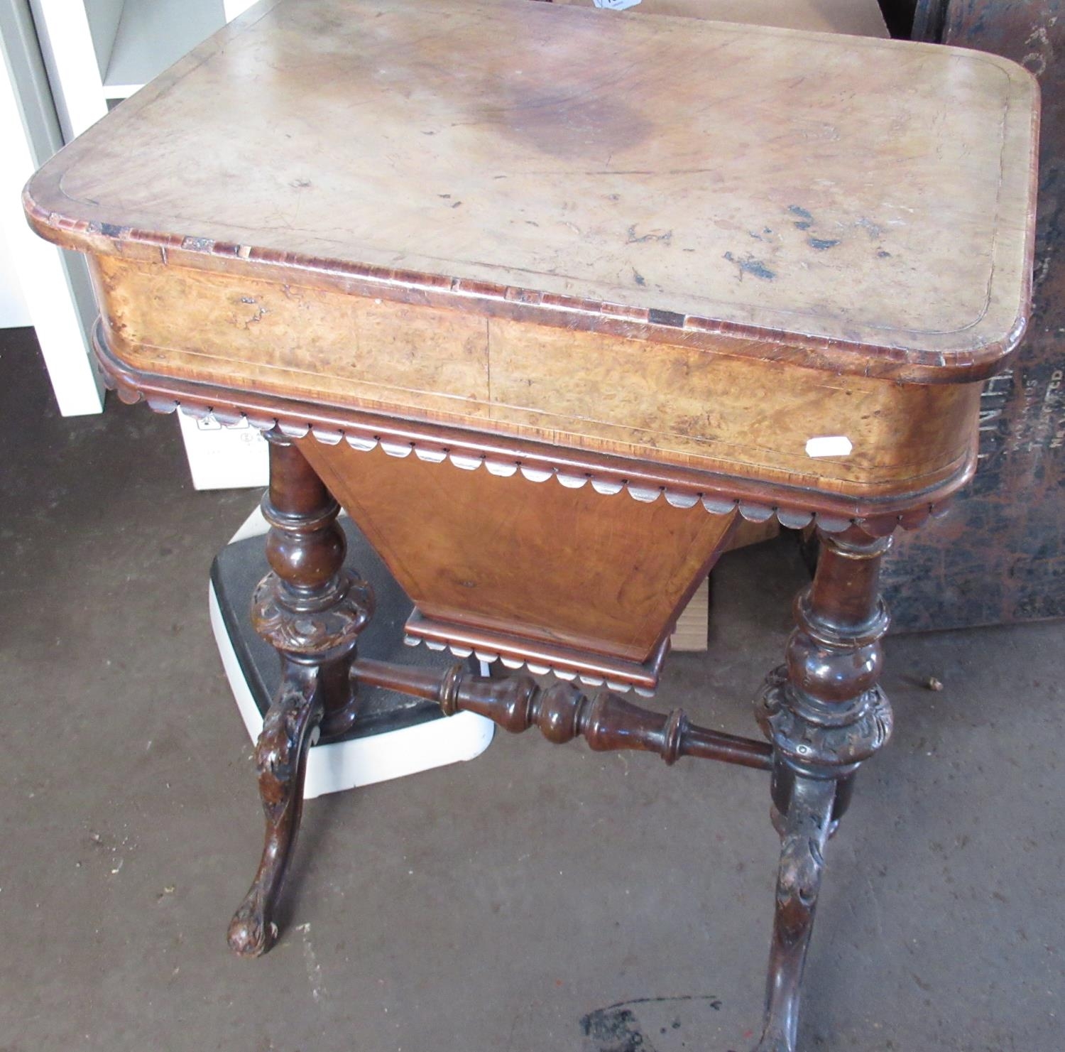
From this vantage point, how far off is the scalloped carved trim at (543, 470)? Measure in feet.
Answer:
3.8
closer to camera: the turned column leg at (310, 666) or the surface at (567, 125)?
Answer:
surface at (567, 125)
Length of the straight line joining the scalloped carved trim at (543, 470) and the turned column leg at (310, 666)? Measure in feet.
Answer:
1.3
